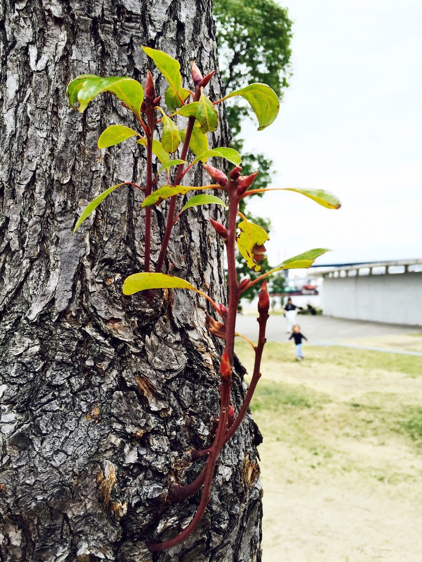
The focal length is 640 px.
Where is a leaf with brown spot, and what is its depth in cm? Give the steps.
Location: (251, 243)
Endpoints: (248, 220), (256, 271)
Size in the image = √((256 - 248)² + (271 - 220)²) = 52 px
Real size ≈ 3.9 cm
Distance from the camera = focal length × real size / size in the image = 640 × 3.9 / 52 = 48.0 cm
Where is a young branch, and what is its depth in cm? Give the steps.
Location: (223, 387)
Endpoints: (178, 544), (234, 184)
Size in the image = √((234 - 178)² + (544 - 184)²) = 364 px
Real size ≈ 23.0 cm
Distance from the camera = focal length × real size / size in the image = 640 × 23.0 / 364 = 40.4 cm
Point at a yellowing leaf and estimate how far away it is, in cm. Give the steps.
Location: (108, 84)
Endpoints: (66, 88), (143, 92)
Size in the image = √((143 - 66)² + (92 - 88)²) = 77 px
Real size ≈ 5.0 cm
Distance from the camera = focal length × real size / size in the image = 640 × 5.0 / 77 = 41.6 cm
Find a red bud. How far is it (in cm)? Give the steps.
Location: (263, 299)
Endpoints: (263, 313), (264, 281)
Size in the image = √((264 - 263)² + (313 - 281)²) = 32 px
Real size ≈ 2.1 cm
Distance from the camera = focal length × real size / size in the image = 640 × 2.1 / 32 = 42.0 cm
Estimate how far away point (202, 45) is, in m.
0.628
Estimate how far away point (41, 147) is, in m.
0.564
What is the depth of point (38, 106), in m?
0.570
